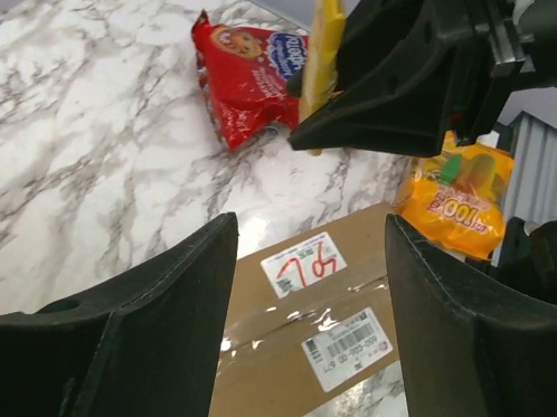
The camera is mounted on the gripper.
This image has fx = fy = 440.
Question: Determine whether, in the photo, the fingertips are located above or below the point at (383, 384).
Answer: above

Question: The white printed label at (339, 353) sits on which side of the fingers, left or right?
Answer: right

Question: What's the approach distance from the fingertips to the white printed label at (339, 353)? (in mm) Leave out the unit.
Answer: 43

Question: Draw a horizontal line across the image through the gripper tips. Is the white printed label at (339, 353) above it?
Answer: no

